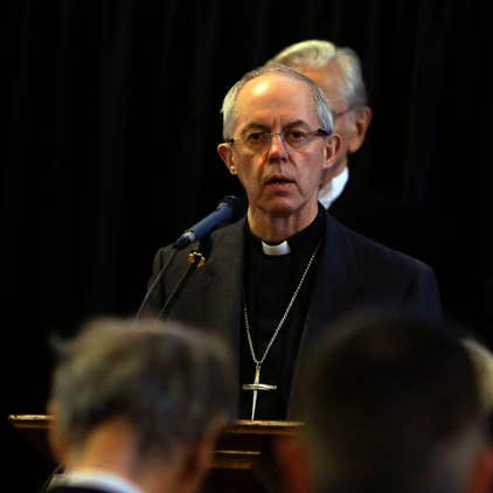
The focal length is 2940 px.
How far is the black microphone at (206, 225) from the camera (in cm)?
842.2
